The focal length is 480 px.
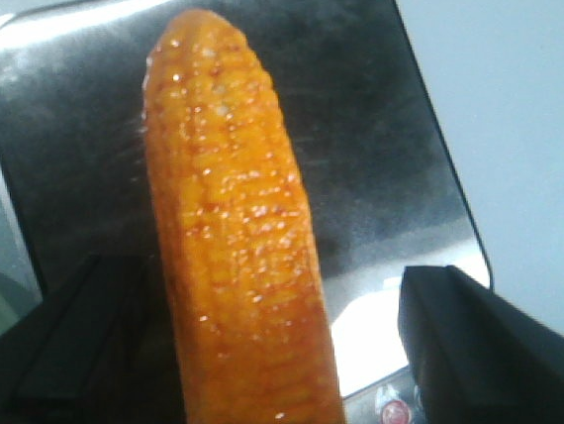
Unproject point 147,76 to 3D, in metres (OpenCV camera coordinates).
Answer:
(-0.034, -0.034, 0.122)

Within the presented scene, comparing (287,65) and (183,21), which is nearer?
(183,21)

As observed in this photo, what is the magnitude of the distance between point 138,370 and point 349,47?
121mm

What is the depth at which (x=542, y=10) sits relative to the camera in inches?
9.25

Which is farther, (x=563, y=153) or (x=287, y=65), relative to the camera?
(x=563, y=153)

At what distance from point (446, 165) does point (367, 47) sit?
5.0 centimetres

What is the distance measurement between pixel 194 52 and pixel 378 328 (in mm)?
103

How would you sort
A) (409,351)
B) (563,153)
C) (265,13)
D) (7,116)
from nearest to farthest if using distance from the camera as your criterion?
(409,351), (7,116), (265,13), (563,153)

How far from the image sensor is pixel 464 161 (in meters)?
0.22

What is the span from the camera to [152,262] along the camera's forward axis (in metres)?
0.14

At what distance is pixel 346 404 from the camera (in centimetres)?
17.0

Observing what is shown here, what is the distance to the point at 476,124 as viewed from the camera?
220 mm

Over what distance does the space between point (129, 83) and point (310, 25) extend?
0.06m

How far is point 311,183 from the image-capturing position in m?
0.16

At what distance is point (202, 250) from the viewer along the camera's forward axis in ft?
0.36

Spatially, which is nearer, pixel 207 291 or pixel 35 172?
pixel 207 291

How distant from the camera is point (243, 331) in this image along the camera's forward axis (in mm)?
111

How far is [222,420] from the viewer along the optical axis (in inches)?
4.29

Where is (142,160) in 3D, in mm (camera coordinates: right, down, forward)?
(-41, -15, 144)

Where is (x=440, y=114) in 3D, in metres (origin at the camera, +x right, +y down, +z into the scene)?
(0.071, -0.044, 0.215)

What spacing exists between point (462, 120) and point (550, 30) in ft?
0.23

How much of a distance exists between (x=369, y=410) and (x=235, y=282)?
88 mm

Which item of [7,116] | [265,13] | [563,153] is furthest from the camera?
[563,153]
